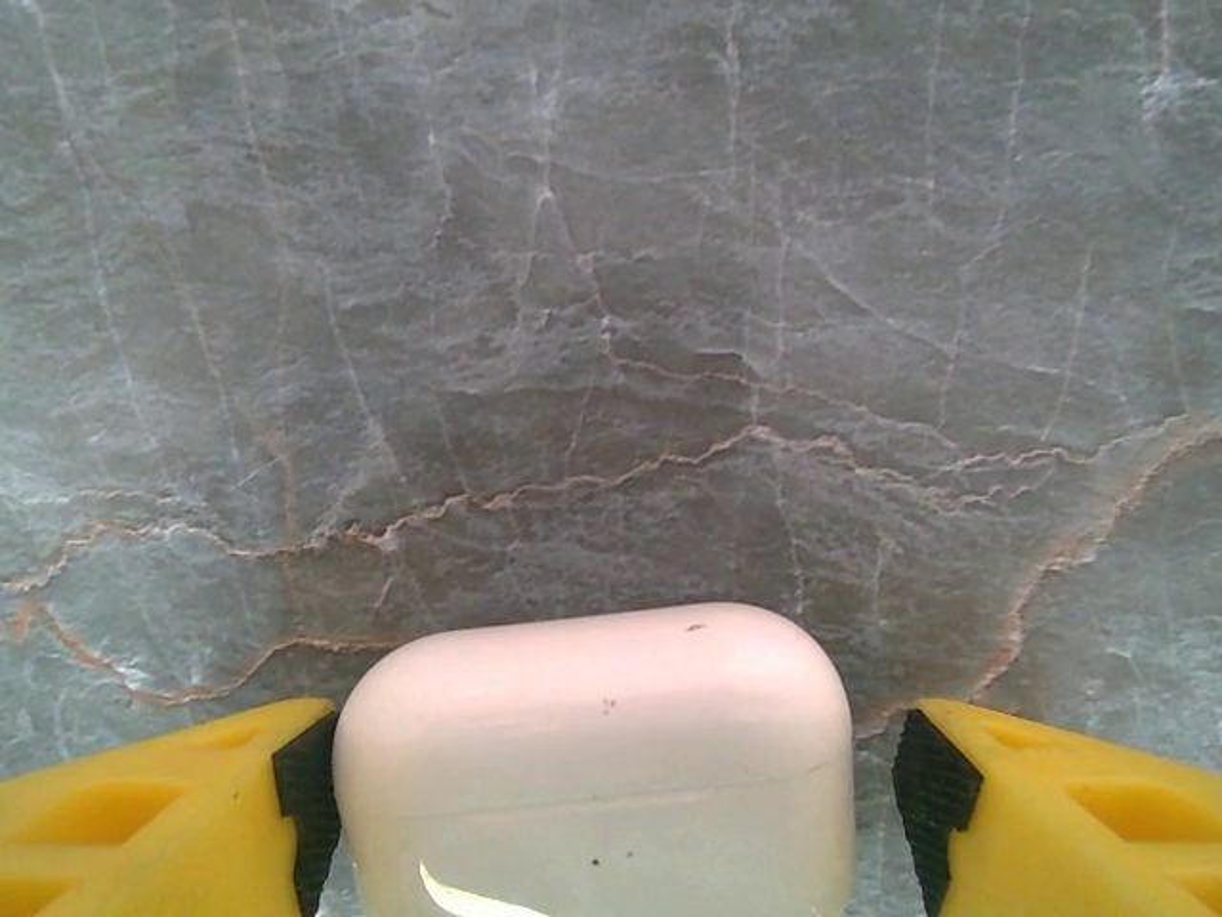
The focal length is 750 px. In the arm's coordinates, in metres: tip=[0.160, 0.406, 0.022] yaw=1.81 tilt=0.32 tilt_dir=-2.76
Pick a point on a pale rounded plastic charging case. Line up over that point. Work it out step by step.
Pale rounded plastic charging case: at (592, 707)
Spot straight below the gripper: (621, 733)
Gap right in the picture ≈ -0.002 m
Gap up in the picture ≈ 0.011 m
Picture right, in the arm's axes = (cos(yaw), sin(yaw)) = (cos(1.81), sin(1.81)) = (-0.237, 0.972)
Picture up, in the arm's axes = (-sin(yaw), cos(yaw)) = (-0.972, -0.237)
Move = gap right · picture right + gap up · picture up = -0.002 · (-0.237, 0.972) + 0.011 · (-0.972, -0.237) = (-0.010, -0.005) m
Goal = tip + move = (0.160, 0.406) + (-0.010, -0.005) = (0.150, 0.401) m
Distance to move = √((-0.010)² + (-0.005)²) = 0.011 m
Lined up to begin with (within 0.02 m)? 0.011 < 0.02, so yes
